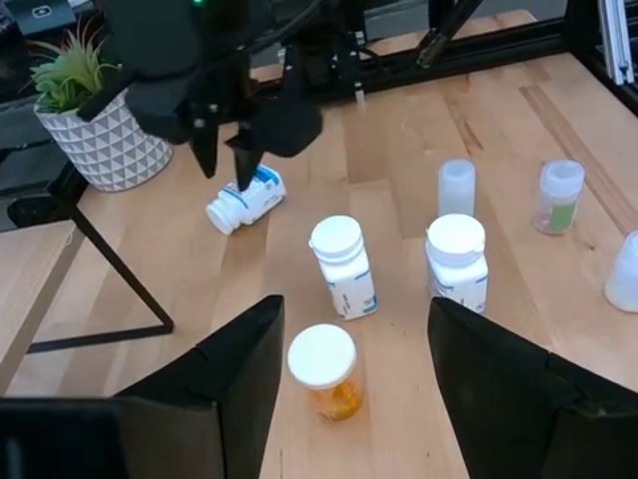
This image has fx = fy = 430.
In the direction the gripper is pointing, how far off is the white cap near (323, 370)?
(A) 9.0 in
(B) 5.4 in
B
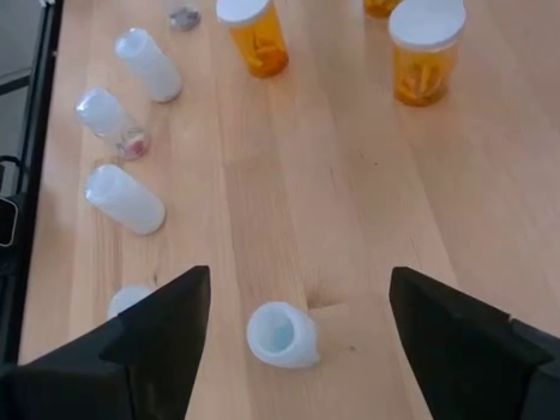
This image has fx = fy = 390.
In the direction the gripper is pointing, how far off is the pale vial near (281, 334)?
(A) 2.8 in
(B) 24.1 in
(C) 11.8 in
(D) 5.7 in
A
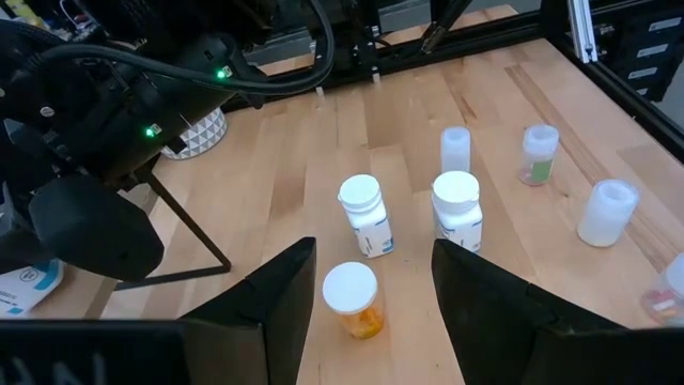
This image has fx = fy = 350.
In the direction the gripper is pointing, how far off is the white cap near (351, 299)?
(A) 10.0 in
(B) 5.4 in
B
